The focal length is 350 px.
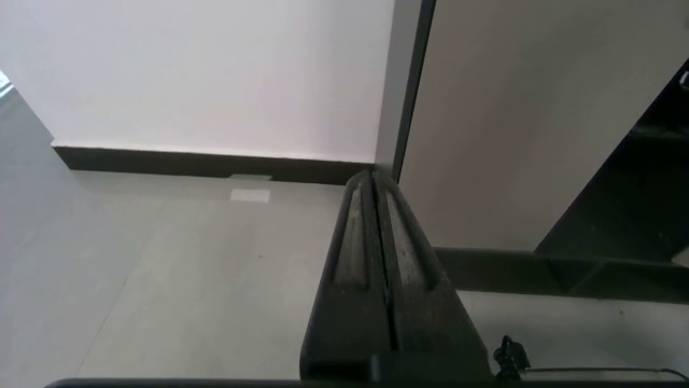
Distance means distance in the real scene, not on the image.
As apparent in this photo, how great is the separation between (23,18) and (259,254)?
16.77 inches

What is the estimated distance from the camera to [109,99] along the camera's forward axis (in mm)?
519

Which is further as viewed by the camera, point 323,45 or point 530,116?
point 323,45

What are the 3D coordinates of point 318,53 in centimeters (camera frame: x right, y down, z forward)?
(-3.1, -18.7, 45.7)

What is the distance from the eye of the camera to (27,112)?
727 mm

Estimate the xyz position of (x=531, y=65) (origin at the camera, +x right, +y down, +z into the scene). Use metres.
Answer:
(0.134, -0.093, 0.245)

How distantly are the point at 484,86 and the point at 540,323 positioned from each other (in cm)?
38.5

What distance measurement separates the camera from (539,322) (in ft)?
1.593

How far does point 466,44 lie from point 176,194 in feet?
1.737

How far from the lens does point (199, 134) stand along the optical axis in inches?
22.21

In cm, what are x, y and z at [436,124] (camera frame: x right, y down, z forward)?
(7.7, -5.9, 28.4)

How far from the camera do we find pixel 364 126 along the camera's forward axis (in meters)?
0.543

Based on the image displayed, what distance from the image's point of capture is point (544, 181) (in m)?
0.331

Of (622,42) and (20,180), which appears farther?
(20,180)

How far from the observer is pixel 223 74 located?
48.5cm

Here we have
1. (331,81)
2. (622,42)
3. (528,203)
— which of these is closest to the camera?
(622,42)

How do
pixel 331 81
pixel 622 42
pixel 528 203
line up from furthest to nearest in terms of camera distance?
pixel 331 81, pixel 528 203, pixel 622 42

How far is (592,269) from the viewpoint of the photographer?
0.449 m

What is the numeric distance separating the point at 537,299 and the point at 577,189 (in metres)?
0.237

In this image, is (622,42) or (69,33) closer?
(622,42)

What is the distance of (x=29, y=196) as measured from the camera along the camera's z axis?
589 mm

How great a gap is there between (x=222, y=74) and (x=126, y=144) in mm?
233
